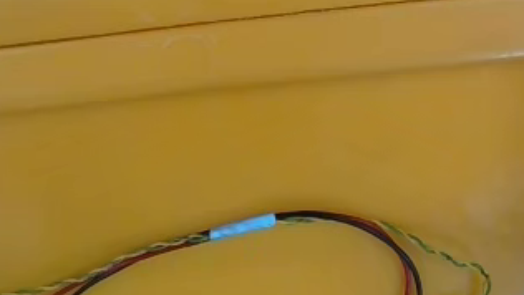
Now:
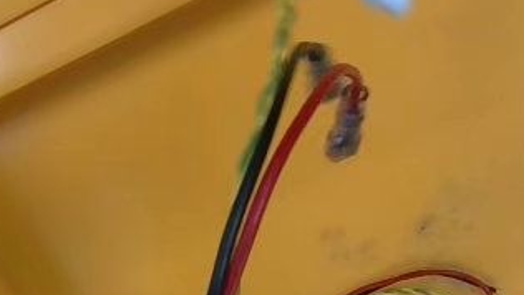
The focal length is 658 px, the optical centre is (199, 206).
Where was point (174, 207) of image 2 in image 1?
[32, 252]
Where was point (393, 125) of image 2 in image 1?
[264, 243]
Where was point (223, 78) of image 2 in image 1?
[114, 148]
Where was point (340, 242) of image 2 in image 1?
out of view
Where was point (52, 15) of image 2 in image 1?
out of view
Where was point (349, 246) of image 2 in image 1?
out of view
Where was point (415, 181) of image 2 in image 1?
out of view
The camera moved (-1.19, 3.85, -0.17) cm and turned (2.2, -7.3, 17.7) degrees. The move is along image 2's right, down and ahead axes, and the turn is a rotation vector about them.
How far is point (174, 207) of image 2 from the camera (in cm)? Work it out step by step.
Same point in image 1: (32, 252)
Lens distortion: small
With the camera's turn undone = (32, 252) rotated by (-2.2, 7.3, -17.7) degrees = (142, 311)
Shift in y = 311 - 207 = 104 px
Pixels from centre = 311 - 206 = 105 px
Depth = (focal length × move down - pixels from centre × move ahead) / shift = (658 × 3.85 - 105 × (-0.17)) / 104 = (2533.3 - (-17.85)) / 104 = 2551.15 / 104 = 24.5 cm
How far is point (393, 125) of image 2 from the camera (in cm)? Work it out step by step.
Same point in image 1: (264, 243)
Lens distortion: small
With the camera's turn undone = (264, 243) rotated by (-2.2, 7.3, -17.7) degrees = (362, 234)
Shift in y = 234 - 125 = 109 px
Pixels from centre = 234 - 206 = 28 px
Depth = (focal length × move down - pixels from centre × move ahead) / shift = (658 × 3.85 - 28 × (-0.17)) / 109 = (2533.3 - (-4.76)) / 109 = 2538.06 / 109 = 23.3 cm
